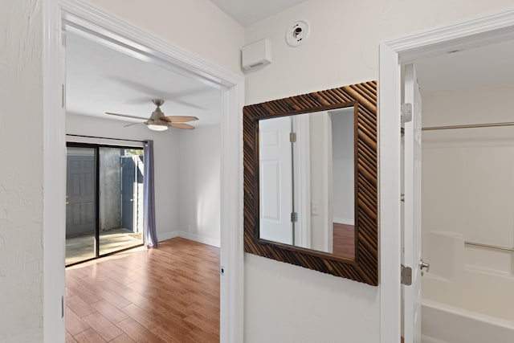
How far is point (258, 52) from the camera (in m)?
1.43
